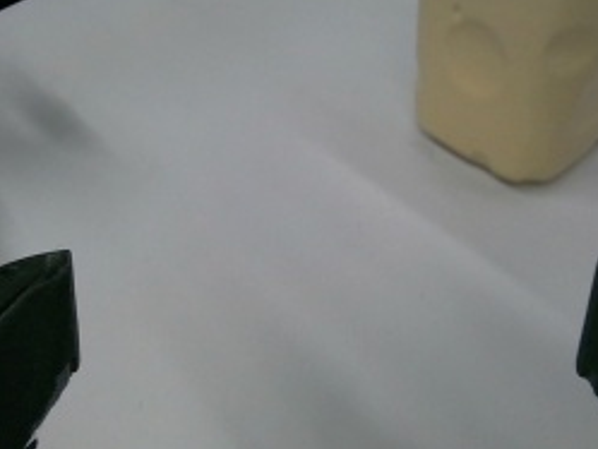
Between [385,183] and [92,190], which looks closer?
[385,183]

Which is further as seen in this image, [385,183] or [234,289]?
[385,183]

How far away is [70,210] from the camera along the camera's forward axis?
0.922 ft

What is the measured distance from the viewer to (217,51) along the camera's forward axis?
35.5 cm

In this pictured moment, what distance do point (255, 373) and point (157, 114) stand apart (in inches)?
7.35

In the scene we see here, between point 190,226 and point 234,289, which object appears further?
point 190,226

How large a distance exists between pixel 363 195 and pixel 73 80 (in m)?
0.235

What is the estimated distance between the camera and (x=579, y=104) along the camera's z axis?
0.696 ft

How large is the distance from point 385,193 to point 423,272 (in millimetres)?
48

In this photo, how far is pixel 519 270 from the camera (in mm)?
220

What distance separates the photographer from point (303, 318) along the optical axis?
22.0 centimetres

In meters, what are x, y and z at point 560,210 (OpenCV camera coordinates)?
(0.115, -0.006, 0.235)

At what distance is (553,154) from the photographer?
0.744 feet

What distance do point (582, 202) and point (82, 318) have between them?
231mm

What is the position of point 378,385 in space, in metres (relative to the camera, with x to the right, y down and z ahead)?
(0.030, 0.061, 0.198)

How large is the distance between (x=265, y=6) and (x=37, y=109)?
17.8 centimetres

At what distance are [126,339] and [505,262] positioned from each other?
167mm

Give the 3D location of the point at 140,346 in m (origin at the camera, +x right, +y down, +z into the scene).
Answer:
(-0.069, 0.053, 0.223)

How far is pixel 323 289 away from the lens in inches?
8.98

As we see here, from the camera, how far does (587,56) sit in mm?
193

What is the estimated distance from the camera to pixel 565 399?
186 mm

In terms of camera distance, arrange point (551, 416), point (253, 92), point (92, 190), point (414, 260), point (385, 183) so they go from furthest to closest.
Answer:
1. point (253, 92)
2. point (92, 190)
3. point (385, 183)
4. point (414, 260)
5. point (551, 416)

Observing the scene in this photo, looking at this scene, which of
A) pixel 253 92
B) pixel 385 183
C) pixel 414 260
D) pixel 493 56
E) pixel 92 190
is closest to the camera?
pixel 493 56
